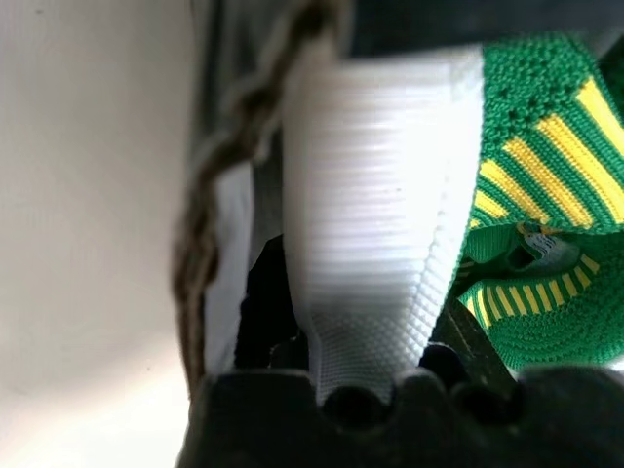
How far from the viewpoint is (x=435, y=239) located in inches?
2.59

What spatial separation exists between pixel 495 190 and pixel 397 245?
0.027m

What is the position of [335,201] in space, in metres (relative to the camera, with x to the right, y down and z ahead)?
(0.005, -0.005, 0.064)

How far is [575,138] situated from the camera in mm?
64

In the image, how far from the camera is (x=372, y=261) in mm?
67

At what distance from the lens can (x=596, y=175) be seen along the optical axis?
6.8 cm

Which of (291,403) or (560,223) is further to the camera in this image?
(560,223)

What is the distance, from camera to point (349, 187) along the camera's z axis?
0.063 m

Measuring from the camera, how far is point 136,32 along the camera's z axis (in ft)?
0.275

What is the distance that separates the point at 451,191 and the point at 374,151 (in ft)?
0.050

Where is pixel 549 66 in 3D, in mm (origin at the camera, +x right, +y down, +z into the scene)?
(40, -27, 62)

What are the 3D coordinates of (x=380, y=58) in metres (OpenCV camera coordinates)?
(0.010, -0.024, 0.052)

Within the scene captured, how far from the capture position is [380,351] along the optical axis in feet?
0.215

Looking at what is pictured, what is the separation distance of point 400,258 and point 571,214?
0.120ft

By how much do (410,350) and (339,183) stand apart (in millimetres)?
31

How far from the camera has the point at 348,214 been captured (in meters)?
0.065

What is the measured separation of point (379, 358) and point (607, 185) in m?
0.051

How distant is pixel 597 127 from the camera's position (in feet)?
0.206

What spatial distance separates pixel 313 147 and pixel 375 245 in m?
0.020
